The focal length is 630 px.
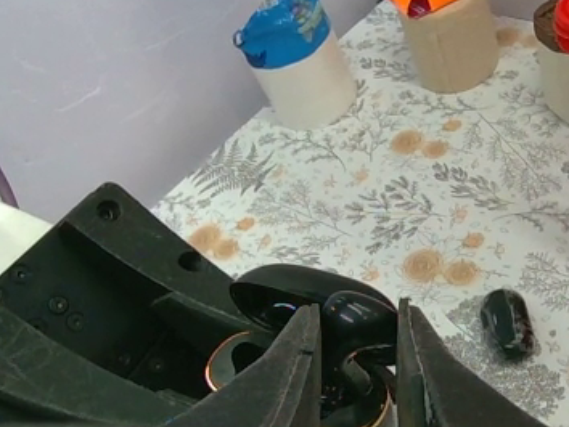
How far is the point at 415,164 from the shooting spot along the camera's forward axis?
0.701 m

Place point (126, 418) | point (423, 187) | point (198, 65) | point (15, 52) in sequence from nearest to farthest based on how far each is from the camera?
point (126, 418) < point (423, 187) < point (15, 52) < point (198, 65)

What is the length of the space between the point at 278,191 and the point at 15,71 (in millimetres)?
318

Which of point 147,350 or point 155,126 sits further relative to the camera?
point 155,126

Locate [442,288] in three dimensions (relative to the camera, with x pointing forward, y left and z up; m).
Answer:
(0.579, -0.149, -0.070)

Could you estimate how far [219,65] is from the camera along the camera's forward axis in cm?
89.5

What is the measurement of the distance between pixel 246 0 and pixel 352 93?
20.5cm

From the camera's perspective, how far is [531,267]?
552mm

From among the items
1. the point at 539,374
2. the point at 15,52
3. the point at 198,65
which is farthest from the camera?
the point at 198,65

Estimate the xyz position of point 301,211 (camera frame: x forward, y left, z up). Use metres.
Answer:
(0.729, -0.021, 0.002)

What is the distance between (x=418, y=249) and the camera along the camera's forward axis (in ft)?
2.035

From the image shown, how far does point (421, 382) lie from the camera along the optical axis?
0.306 ft

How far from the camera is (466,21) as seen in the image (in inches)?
27.41

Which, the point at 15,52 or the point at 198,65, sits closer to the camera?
the point at 15,52

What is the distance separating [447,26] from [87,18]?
0.413 m

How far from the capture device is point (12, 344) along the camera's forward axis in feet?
0.614

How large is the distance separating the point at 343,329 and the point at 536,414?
38.2 cm

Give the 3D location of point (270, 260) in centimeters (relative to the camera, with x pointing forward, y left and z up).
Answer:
(69.6, 1.4, -5.2)

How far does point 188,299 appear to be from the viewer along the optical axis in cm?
20.2

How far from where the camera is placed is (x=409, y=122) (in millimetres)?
750

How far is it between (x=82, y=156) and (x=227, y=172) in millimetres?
178

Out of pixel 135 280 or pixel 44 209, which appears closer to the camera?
pixel 135 280

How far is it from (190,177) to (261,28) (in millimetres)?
230
